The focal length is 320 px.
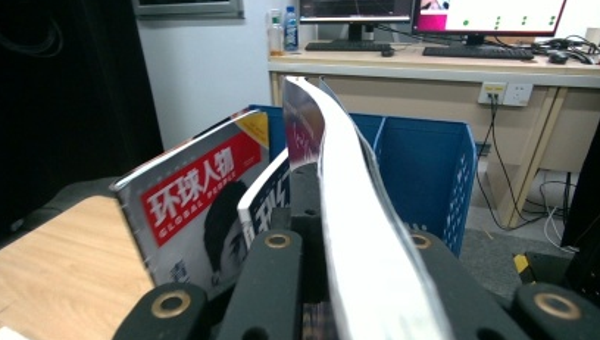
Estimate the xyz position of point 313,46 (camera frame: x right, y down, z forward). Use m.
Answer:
(0.074, -0.651, 1.677)

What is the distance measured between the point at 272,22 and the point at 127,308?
4.396 feet

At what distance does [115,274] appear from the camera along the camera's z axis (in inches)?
20.64

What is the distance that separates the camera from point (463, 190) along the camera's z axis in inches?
11.29

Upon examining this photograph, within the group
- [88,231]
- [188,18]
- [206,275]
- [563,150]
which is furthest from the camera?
[188,18]

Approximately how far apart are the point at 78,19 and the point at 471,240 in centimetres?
199.8

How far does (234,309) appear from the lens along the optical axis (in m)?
0.05

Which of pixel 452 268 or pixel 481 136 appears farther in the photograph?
pixel 481 136

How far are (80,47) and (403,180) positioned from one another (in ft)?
5.38

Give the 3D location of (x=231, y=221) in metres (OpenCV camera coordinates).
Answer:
(-0.077, 0.058, 0.361)

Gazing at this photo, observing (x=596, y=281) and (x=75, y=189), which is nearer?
(x=596, y=281)

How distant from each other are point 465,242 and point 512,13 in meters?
1.05

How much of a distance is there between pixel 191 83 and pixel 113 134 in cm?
47.3

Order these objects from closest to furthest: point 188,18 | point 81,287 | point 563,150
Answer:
point 81,287, point 563,150, point 188,18

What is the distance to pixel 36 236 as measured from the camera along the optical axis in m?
0.62

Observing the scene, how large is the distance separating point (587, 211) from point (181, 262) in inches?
53.95

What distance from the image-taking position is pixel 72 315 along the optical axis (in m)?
0.46

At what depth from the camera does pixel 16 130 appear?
1389 millimetres

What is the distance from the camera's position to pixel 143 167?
0.818 ft

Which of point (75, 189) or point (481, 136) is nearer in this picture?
point (481, 136)

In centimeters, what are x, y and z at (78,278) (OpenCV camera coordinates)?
(-36.0, 17.7, 51.8)

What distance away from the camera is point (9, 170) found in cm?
140.9

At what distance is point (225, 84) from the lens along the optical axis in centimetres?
165.6
